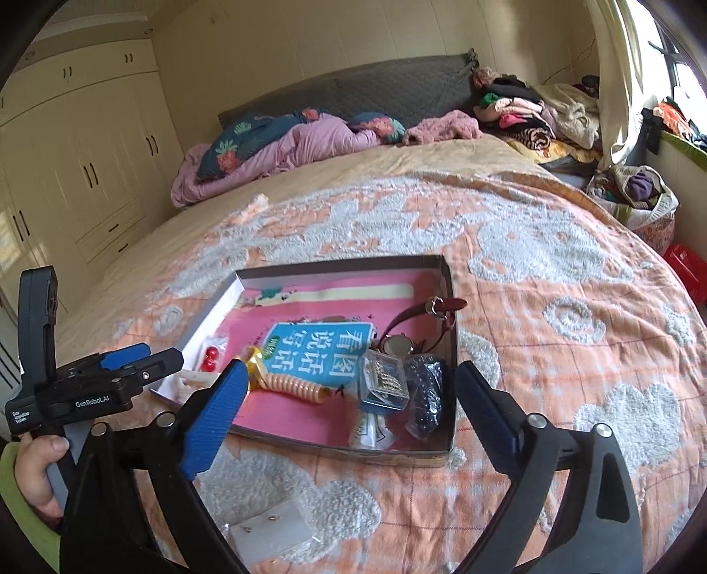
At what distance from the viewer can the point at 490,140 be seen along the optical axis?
1012 millimetres

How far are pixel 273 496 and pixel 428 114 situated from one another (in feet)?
6.709

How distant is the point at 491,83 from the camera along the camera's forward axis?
1.230 meters

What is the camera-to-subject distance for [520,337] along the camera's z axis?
21.9 cm

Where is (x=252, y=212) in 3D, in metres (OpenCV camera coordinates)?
(-0.299, -0.236, 0.763)

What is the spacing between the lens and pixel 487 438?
7.6 centimetres

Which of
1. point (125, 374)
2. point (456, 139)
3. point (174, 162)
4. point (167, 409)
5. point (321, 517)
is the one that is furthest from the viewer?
point (174, 162)

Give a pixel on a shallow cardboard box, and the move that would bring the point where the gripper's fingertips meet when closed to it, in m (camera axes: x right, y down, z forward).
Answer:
[449, 282], offset (0.100, -0.044, 0.139)

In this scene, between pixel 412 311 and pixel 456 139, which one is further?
pixel 456 139

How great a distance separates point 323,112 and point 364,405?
81.91 inches

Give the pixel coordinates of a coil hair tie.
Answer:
[293,384]

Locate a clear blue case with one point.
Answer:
(384, 379)

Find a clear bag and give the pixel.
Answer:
[271, 527]

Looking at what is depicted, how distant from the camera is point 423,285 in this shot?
0.316m

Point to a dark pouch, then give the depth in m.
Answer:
[426, 392], 0.175 m

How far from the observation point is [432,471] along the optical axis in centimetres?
15.8

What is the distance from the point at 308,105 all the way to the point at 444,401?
216.6 cm

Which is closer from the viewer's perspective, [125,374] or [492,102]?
[125,374]

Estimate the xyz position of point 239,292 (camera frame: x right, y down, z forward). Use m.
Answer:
(-0.171, 0.003, 0.393)

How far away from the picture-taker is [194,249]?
25.57 inches

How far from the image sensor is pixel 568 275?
0.267m

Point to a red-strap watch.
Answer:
(423, 313)

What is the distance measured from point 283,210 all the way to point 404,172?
36.5 centimetres
